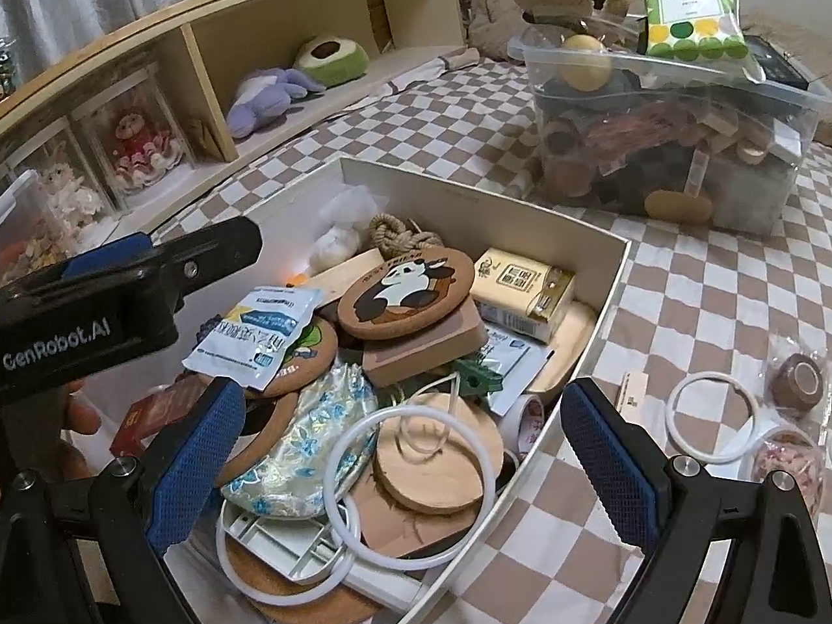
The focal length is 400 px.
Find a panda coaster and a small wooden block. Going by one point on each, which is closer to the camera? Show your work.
Panda coaster: pixel (420, 286), depth ~ 25.5 cm
Small wooden block: pixel (395, 360), depth ~ 22.1 cm
Compare the depths: 22.1 < 25.5
Answer: small wooden block
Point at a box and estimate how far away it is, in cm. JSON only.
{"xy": [695, 131], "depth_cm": 31.6}
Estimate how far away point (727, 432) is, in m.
0.20
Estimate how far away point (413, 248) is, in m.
0.32
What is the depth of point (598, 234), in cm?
23.8
